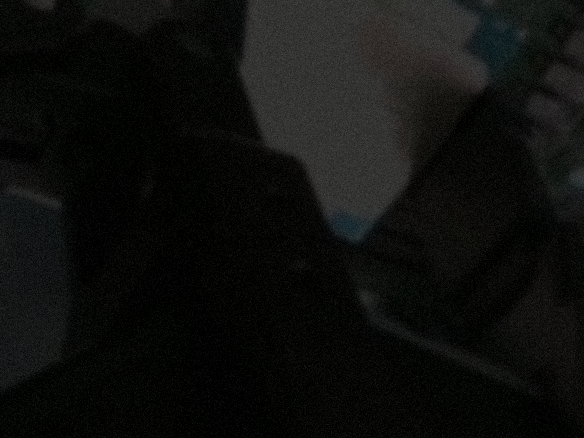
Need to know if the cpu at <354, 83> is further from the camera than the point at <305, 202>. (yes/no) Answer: yes
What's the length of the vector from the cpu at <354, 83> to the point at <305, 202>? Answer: Around 2.4 inches, point to point.
